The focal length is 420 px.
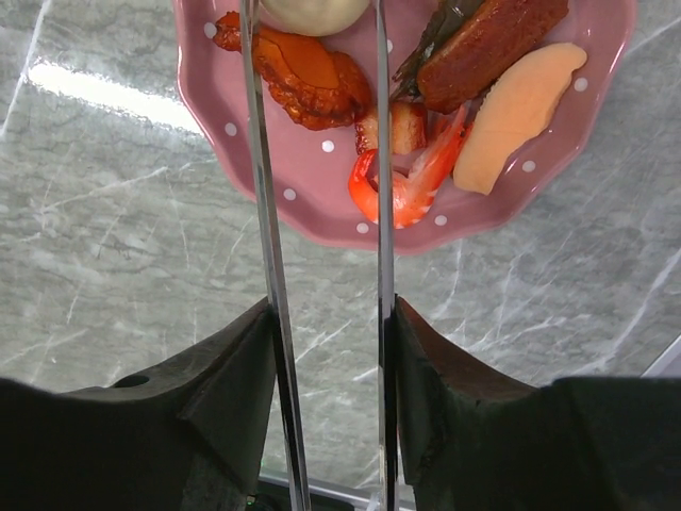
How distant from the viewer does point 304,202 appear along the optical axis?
231mm

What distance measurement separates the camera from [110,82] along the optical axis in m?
0.218

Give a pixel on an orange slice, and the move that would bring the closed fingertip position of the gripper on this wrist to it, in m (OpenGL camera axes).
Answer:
(516, 112), offset (0.083, 0.084, -0.044)

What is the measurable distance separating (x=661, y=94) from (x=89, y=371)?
42.1 centimetres

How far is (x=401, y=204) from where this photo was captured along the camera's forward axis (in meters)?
0.221

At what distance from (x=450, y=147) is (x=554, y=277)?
0.392ft

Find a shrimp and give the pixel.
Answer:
(410, 186)

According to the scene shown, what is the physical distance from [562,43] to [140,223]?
0.247m

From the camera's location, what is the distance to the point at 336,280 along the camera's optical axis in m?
0.272

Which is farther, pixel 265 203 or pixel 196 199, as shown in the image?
pixel 196 199

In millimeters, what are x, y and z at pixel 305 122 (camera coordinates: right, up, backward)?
(-19, 58, -185)

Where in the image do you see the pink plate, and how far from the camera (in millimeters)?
(319, 202), 233 millimeters

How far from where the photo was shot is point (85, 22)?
0.205 metres

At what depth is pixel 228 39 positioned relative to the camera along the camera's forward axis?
7.33 inches

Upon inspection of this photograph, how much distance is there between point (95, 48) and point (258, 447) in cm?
21.4

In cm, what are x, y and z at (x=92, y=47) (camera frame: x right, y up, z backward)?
(-13.0, 10.5, -21.0)

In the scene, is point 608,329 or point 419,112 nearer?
point 419,112

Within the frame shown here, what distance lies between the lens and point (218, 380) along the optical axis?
3.03 inches

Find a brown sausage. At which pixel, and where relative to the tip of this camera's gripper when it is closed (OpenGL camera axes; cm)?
(490,44), offset (6.3, 10.4, -2.0)

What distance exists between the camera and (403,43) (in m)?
0.190

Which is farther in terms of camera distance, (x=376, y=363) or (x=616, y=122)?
(x=376, y=363)
